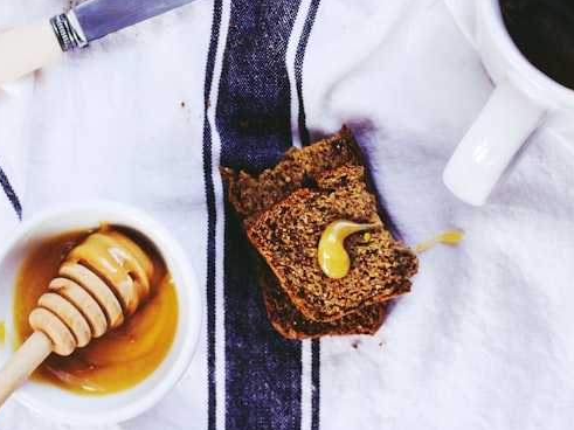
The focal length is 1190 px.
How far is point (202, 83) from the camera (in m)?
0.429
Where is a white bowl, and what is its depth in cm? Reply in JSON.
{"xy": [11, 338], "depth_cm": 39.2}
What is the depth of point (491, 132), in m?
0.344
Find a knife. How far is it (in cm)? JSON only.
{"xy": [50, 34], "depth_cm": 41.0}
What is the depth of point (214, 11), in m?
0.426
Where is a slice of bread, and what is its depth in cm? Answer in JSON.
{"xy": [298, 231], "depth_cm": 40.4}
